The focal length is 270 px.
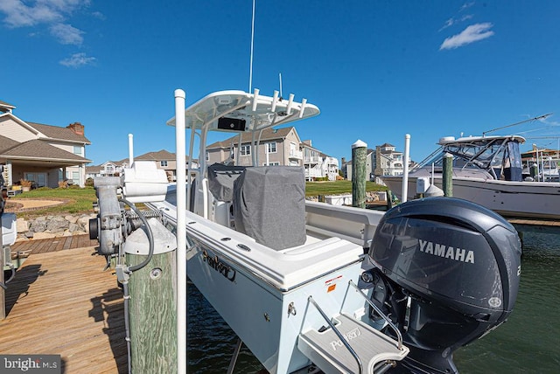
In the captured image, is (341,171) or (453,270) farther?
(341,171)

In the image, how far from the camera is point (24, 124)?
18938mm

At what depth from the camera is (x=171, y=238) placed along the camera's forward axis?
1.88 meters

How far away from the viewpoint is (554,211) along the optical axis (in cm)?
803

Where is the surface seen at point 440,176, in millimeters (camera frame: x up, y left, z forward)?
(451, -6621, 10961)

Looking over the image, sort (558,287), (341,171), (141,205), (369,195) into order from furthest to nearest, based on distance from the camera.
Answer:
(341,171) → (369,195) → (141,205) → (558,287)

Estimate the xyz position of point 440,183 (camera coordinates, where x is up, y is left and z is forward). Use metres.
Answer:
(0.15, -6.25, 10.34)

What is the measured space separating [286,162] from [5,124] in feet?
70.8

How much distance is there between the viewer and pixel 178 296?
65.7 inches

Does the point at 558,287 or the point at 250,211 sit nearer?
the point at 250,211

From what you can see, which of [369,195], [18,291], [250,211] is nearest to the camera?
[250,211]

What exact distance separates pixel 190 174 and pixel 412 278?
3.61 m

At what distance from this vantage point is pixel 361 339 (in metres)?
1.83

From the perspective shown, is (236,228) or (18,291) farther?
(18,291)

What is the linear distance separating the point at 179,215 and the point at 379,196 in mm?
16675

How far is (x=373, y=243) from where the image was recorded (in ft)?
6.89

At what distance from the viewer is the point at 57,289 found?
3668 mm

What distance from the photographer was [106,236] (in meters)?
1.87

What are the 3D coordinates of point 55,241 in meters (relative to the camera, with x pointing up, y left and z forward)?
(-1.30, 5.32, 6.30)

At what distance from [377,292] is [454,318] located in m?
0.50

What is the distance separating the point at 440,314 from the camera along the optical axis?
1.66 meters

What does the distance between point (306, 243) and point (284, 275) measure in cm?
198

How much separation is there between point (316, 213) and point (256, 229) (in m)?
1.50
